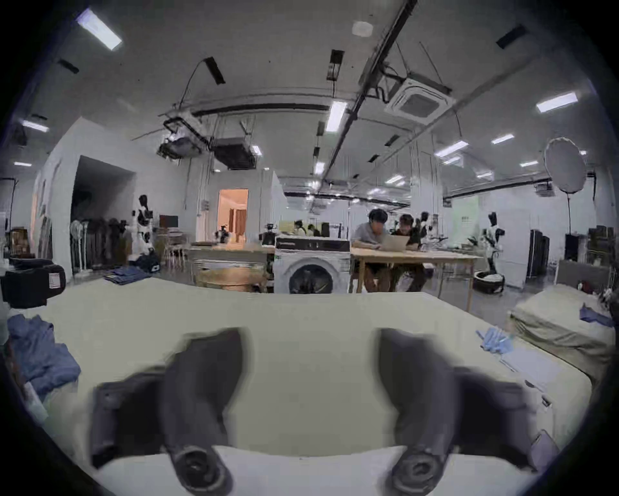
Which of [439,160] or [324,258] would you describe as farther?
[439,160]

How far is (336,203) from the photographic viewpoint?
8062 millimetres

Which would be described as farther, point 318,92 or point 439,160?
point 439,160

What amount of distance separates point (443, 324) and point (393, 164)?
323.32 inches

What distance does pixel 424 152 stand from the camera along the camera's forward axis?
17.634 feet

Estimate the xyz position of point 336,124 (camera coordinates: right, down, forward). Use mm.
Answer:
(600, -2788, 3512)

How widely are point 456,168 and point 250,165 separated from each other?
8.151 metres

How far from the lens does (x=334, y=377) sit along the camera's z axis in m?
0.331

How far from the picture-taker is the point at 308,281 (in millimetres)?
1400

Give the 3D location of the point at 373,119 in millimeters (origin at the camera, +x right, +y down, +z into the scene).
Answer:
(2258, -4517, 5158)

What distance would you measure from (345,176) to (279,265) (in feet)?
26.371

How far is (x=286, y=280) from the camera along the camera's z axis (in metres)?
1.364

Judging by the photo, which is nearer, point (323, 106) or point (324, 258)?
point (324, 258)

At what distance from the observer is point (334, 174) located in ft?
26.739

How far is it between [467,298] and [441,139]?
21.386 feet

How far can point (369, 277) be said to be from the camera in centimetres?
195.7

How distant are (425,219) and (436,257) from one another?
274.1 centimetres

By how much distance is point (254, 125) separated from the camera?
5773 millimetres

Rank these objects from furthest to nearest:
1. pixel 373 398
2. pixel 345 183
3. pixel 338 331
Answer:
pixel 345 183
pixel 338 331
pixel 373 398

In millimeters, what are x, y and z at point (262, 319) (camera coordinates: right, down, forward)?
(-163, 250, 596)

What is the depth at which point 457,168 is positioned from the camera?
5.560 metres

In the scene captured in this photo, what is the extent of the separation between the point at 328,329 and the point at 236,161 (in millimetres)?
5982

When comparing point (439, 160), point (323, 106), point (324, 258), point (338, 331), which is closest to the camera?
point (338, 331)
